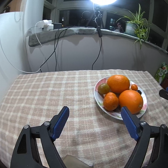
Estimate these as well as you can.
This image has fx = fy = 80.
**Let's figure out how wide the green-brown fruit near (103,88) is.
a: 1.0 cm b: 0.5 cm c: 3.4 cm d: 1.8 cm**
c

**Along the viewing direction, how far away is the green-brown fruit near (103,88)?
a: 22.1 cm b: 31.0 cm c: 15.7 cm d: 11.2 cm**
a

